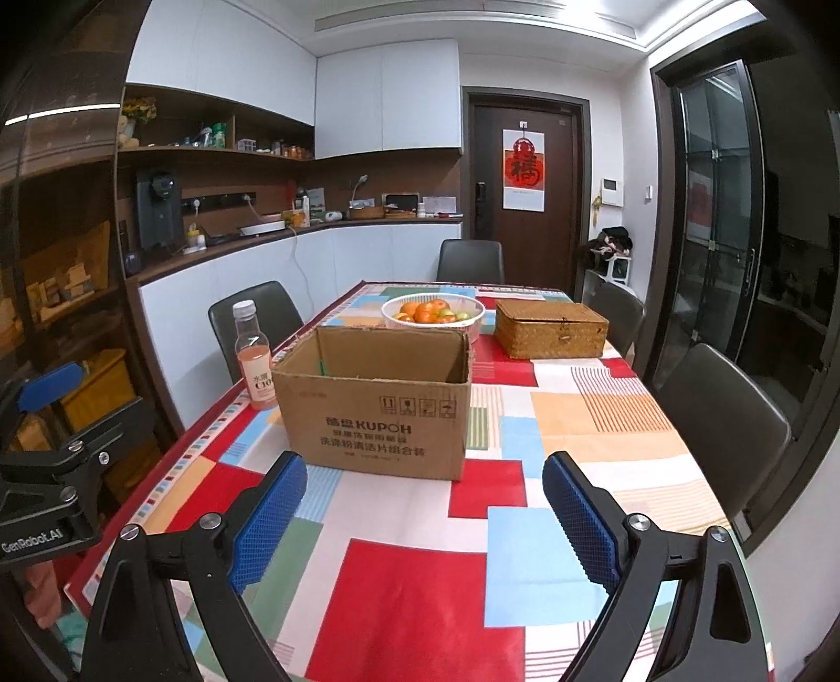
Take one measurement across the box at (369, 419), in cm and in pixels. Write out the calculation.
Actual size ≈ 20.5 cm
Opposite edges: (367, 472), (373, 328)
Size in the image = √((373 - 367)² + (472 - 328)²) = 144 px
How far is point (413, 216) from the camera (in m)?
2.077
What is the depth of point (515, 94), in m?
1.708
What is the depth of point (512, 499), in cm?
36.6
